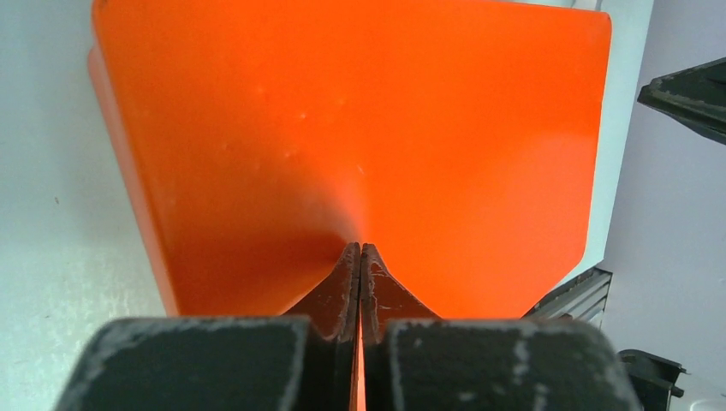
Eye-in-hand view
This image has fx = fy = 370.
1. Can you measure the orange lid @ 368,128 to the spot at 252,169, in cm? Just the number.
5.1
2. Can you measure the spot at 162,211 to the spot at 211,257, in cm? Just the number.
2.1
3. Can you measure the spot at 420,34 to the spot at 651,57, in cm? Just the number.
68.4
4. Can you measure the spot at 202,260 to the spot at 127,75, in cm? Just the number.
5.9
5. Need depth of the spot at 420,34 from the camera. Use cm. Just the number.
16.0
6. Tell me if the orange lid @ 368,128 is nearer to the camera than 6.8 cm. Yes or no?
No.
